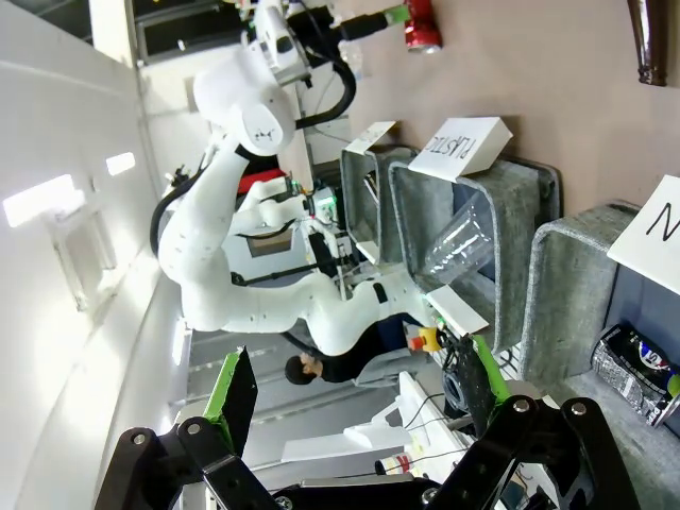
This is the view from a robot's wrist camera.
depth from camera for the surface at (336, 330)
In inches, please. Number only. -> 36.0
Please compute the straight-line distance between the surface at (312, 411) and the silver can near (638, 363). In inches, please. Number only. -> 140.9
Work out which of the silver can near (638, 363) and the surface at (383, 434) is closer to the camera. -> silver can near (638, 363)
How far away does the surface at (543, 16) sit from the point where this was shot, in inches? Number only. -> 12.3
Between the surface at (62, 272) and the surface at (312, 411), which is nearer the lens? -> surface at (62, 272)
